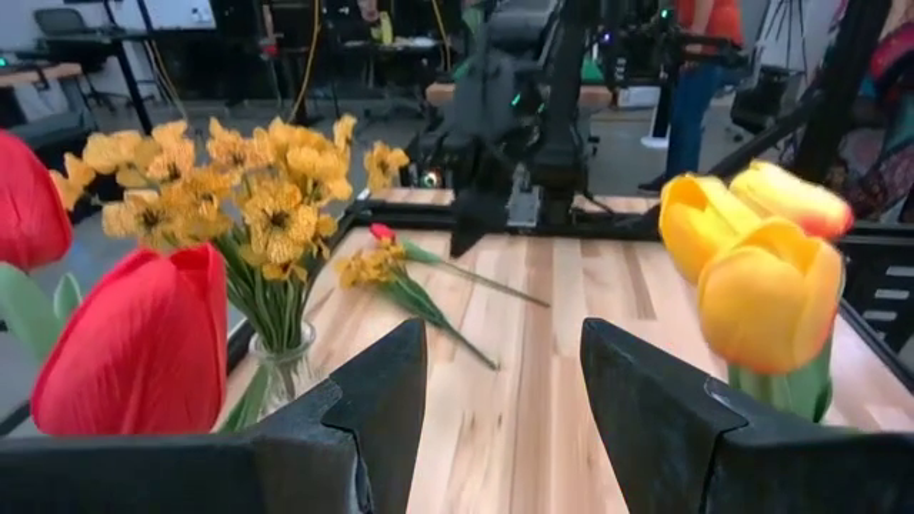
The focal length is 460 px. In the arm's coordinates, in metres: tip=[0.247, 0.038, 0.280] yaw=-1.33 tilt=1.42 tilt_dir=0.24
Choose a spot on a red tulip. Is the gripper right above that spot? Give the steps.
Red tulip: pixel (132, 377)
Going straight down, the gripper lands: below the image
Offset right in the image ≈ -0.069 m
Offset up in the image ≈ -0.025 m, after correcting for the viewing angle (in raw pixels, the point is above the landing spot)
Image right, in the arm's axes = (cos(yaw), sin(yaw)) = (cos(-1.33), sin(-1.33)) = (0.238, -0.971)
Image up, in the arm's axes = (-sin(yaw), cos(yaw)) = (0.971, 0.238)
Move = offset right · image right + offset up · image up = -0.069 · (0.238, -0.971) + (-0.025) · (0.971, 0.238) = (-0.041, 0.061) m
New position = tip + move = (0.247, 0.038) + (-0.041, 0.061) = (0.206, 0.099) m
Length of the move = √((-0.041)² + 0.061²) = 0.073 m
Lined up (within 0.02 m)? 0.073 ≥ 0.02, so no
